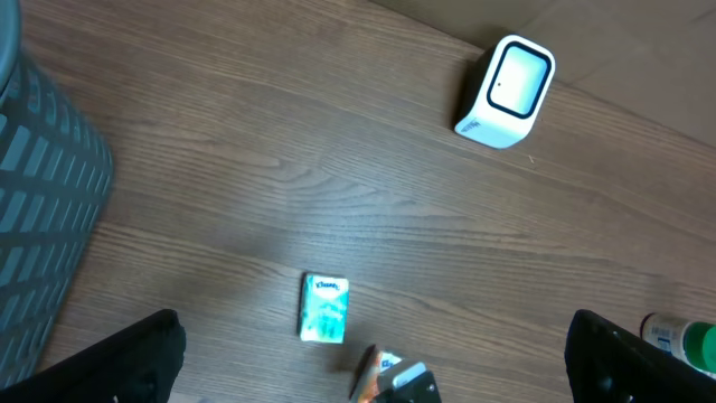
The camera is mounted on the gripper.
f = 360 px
### How far ahead along the tool axis is the teal packet from the TCP (mm)? Number only.
254

### Find: distance between gripper tips and the grey ribbed bin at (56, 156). [mm] Number only.
265

### Relative to my fingertips, how far to the side is the teal packet (mm)? Number only. Use signs: + is right.
-40

